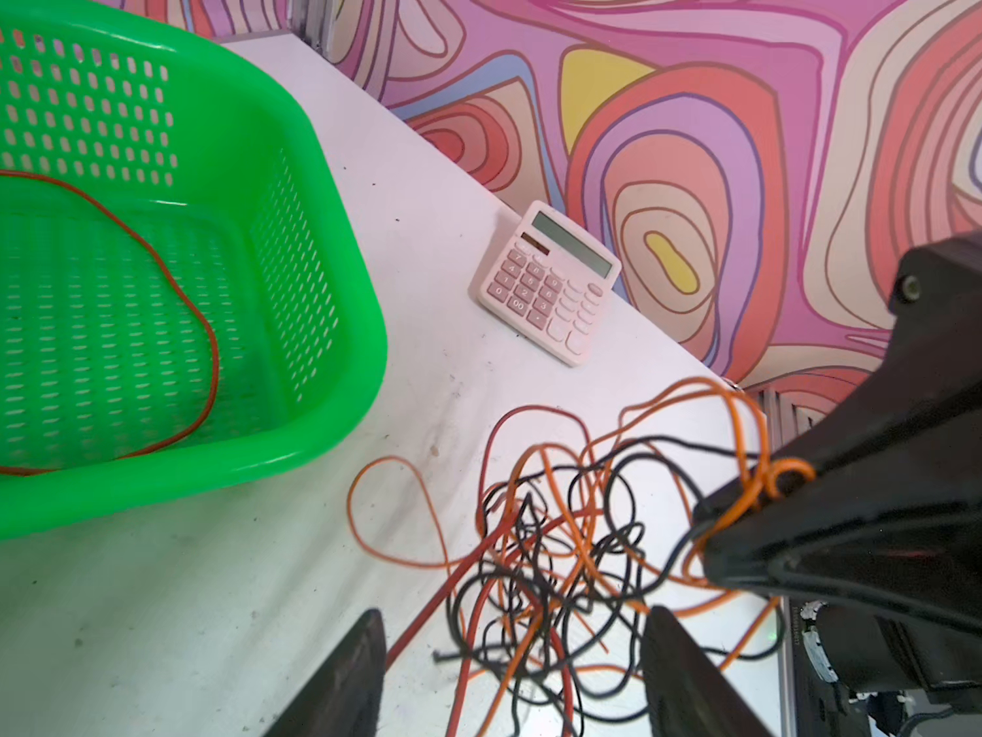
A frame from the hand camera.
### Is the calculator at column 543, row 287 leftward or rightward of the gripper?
My answer: right.

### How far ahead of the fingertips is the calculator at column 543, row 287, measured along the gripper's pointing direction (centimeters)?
Roughly 36.7 cm ahead of the tips.

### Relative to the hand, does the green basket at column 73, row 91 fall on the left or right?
The green basket at column 73, row 91? left.

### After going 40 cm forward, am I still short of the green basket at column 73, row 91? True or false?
False

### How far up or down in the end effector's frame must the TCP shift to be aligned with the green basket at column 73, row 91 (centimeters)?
Move the gripper 11.6 cm up.

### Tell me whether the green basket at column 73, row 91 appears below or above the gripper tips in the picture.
The green basket at column 73, row 91 appears above the gripper tips in the picture.

